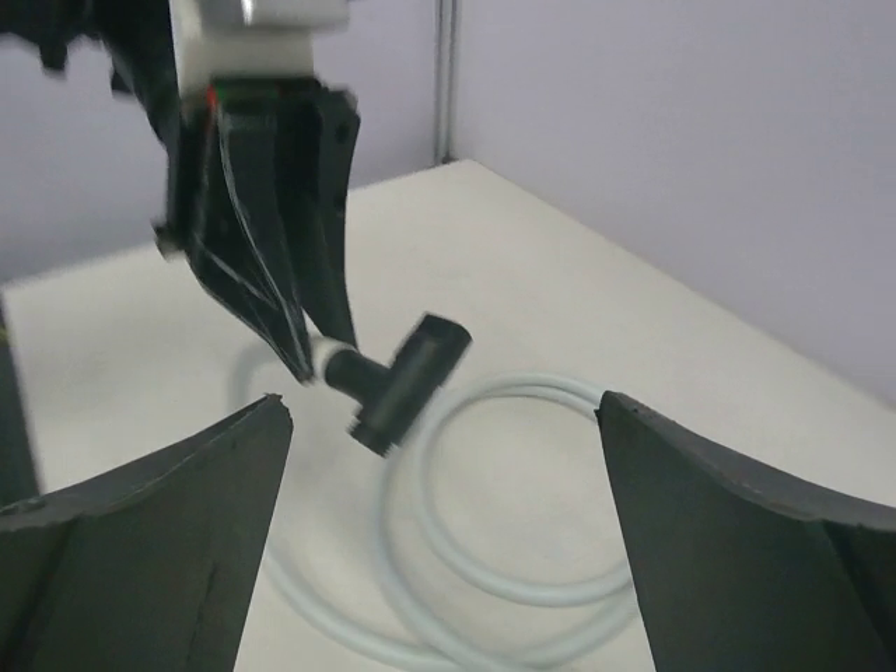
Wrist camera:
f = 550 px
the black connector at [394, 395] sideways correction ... 0.021 m left.
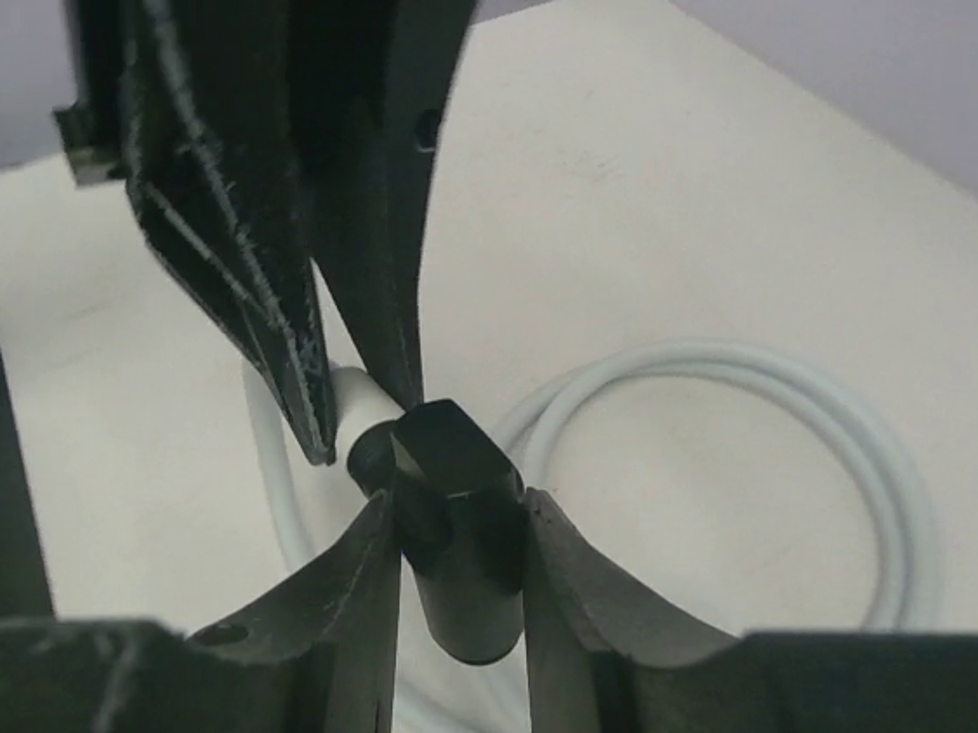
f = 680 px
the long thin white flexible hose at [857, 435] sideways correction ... 0.231 m right.
